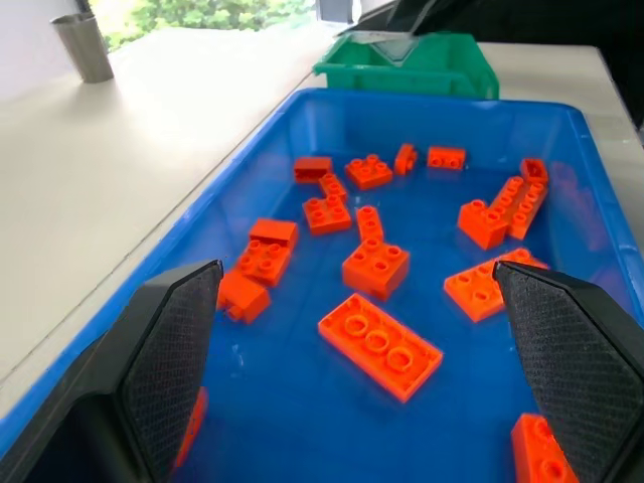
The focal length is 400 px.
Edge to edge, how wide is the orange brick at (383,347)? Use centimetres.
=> 3.1 cm
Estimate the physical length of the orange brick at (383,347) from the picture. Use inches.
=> 2.4 in
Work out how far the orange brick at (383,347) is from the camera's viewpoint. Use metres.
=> 0.203 m
